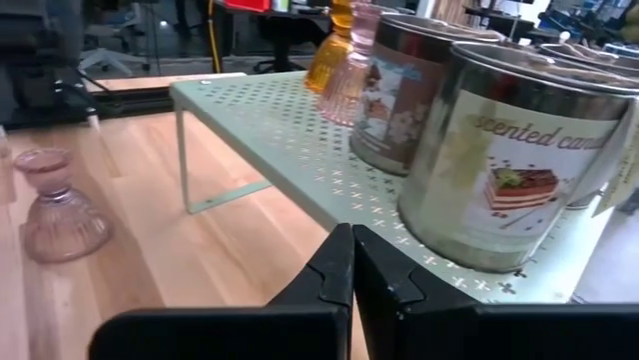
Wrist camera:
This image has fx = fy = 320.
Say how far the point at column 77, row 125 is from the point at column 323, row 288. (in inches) approximately 22.8 inches
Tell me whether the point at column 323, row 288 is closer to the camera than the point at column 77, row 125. yes
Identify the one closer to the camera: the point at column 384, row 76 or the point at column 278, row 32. the point at column 384, row 76
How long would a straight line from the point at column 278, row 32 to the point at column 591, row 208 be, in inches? approximately 120.6 inches
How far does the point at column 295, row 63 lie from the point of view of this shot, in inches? approximately 135.4 inches
